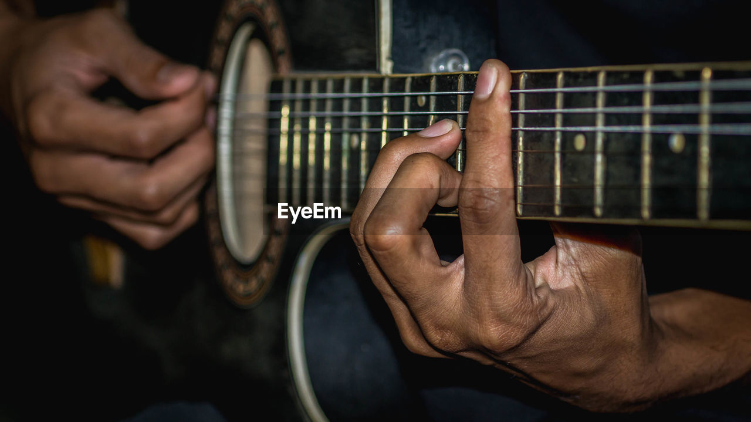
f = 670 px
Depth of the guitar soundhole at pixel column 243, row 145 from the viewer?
About 27.4 centimeters

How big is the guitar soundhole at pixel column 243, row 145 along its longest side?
About 10.0 centimeters

